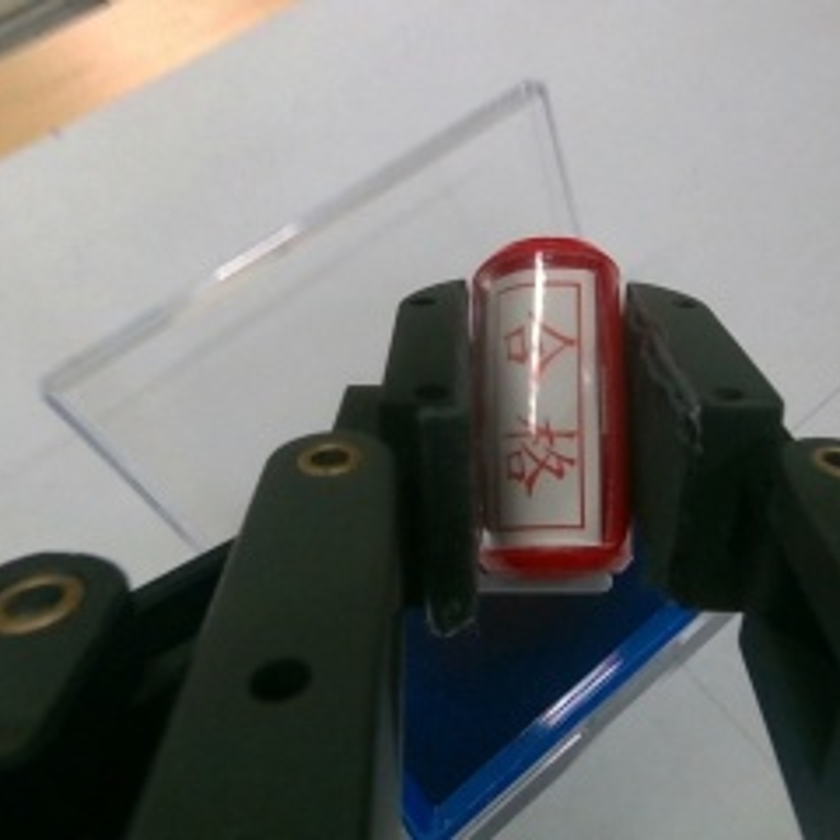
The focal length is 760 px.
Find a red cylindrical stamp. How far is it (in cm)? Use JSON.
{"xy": [547, 285], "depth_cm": 10.6}
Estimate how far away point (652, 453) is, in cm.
9.7
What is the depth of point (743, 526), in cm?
8.7
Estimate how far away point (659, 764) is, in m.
0.20
